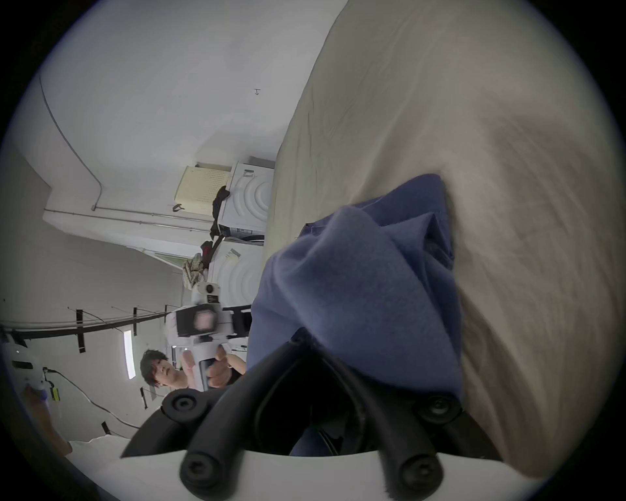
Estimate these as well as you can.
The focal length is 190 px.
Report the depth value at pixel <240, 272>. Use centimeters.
110.3 cm.

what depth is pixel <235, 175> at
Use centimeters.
Roughly 125.3 cm from the viewpoint.

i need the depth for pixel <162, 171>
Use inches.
56.2 in or so.

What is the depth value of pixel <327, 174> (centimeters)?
About 19.1 cm.

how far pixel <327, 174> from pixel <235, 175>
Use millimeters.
I'd say 1313 mm.

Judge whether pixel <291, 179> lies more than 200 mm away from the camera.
Yes.

